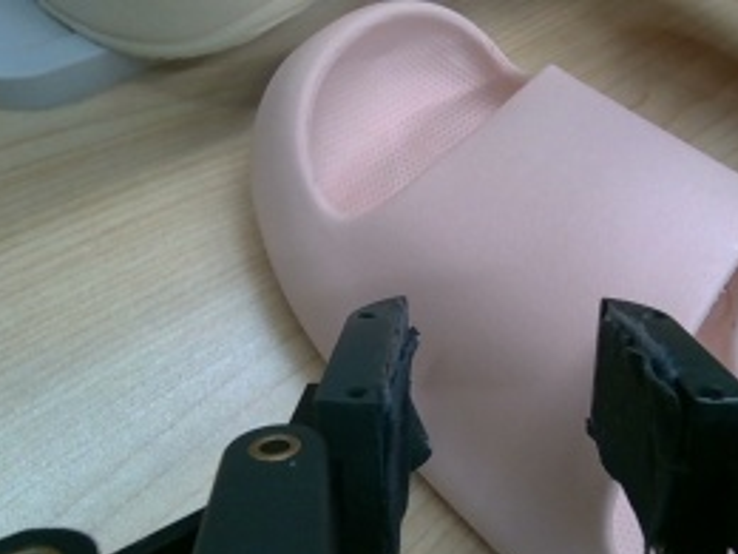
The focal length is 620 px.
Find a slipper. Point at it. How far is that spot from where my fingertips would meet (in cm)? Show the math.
Where the fingertips would meet: at (498, 352), depth ≈ 11.2 cm
Slipper: at (469, 188), depth ≈ 13.5 cm
Ahead = object depth − fingertip depth = 13.5 − 11.2 = 2.3 cm
Right of the fingertips ≈ -0.4 cm
Down from the fingertips ≈ -3.5 cm
Straight-line distance = √(ahead² + right² + down²) = √(2.3² + (-0.4)² + (-3.5)²) = 4.2 cm
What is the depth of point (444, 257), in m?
0.13
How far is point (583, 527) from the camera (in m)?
0.13
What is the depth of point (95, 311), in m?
0.16
